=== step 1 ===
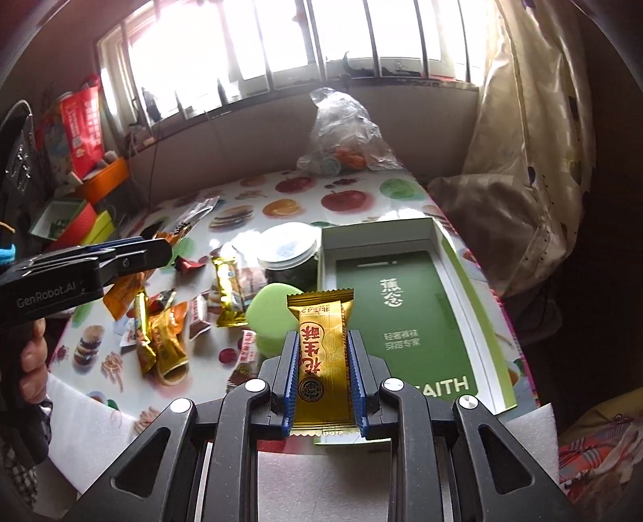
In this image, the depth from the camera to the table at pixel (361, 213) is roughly 38.8 centimeters.
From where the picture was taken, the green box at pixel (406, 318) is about 23.0 centimeters away.
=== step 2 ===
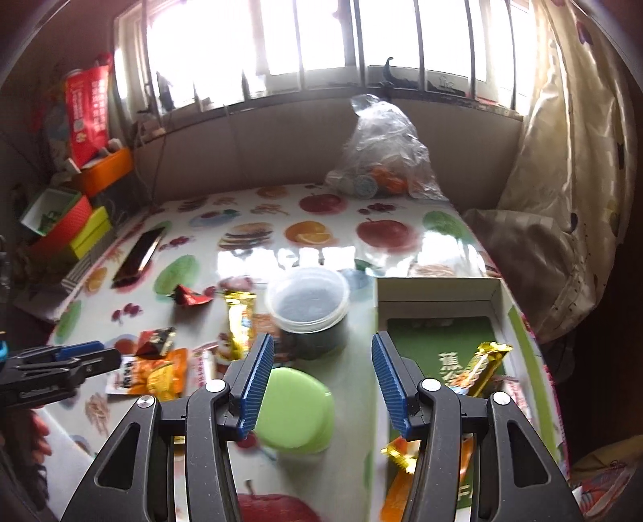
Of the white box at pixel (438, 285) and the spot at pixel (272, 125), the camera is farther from the spot at pixel (272, 125).
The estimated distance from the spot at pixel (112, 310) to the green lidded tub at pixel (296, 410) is 35.0 centimeters.
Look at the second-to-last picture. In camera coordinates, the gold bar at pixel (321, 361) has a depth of 10.5 centimeters.
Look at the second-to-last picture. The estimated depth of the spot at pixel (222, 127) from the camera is 56.2 centimeters.
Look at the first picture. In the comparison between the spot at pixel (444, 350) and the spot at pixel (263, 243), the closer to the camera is the spot at pixel (444, 350).
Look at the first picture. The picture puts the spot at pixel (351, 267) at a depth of 29.4 centimeters.
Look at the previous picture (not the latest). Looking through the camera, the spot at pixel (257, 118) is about 55.0 centimeters away.
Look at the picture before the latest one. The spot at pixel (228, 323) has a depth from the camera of 25.0 centimeters.
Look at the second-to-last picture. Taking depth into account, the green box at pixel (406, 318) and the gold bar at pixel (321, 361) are 15.0 centimeters apart.
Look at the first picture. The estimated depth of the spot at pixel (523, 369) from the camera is 16.1 centimeters.
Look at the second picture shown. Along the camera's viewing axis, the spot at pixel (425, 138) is 48.8 centimeters out.
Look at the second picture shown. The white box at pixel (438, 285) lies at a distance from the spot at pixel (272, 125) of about 50.8 centimeters.
